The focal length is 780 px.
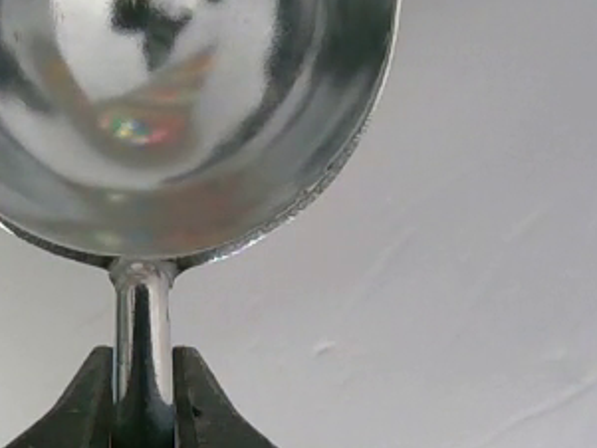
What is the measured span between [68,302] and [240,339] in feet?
0.34

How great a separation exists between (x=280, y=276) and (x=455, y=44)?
0.381ft

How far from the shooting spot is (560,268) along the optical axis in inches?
11.60

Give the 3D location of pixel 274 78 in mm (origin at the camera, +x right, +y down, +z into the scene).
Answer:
(-4, -20, 109)

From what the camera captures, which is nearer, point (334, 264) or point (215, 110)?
point (215, 110)

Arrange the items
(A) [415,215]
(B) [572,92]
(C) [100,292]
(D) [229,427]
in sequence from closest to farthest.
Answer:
(D) [229,427] → (B) [572,92] → (A) [415,215] → (C) [100,292]

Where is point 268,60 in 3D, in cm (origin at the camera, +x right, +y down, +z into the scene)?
(-0.4, -2.2, 10.8)

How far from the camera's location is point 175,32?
10.3cm

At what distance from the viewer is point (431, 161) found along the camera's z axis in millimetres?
311

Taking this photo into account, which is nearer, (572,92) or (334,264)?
(572,92)

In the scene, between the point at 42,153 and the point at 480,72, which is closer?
the point at 42,153

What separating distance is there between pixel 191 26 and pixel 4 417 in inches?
14.73

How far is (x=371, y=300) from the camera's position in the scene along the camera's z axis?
324 millimetres

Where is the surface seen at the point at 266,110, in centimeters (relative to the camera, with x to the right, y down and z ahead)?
(-0.5, -1.6, 11.0)

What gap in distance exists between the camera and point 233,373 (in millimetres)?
351

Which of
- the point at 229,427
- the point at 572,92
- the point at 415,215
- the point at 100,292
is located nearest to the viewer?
the point at 229,427

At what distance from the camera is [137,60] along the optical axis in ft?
0.34

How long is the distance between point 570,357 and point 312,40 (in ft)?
0.73

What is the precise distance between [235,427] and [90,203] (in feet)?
0.12

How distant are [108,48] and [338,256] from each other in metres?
0.23

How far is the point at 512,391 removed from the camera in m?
0.30

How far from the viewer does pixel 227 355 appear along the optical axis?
35.2 cm

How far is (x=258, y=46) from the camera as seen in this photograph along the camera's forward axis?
4.20 inches
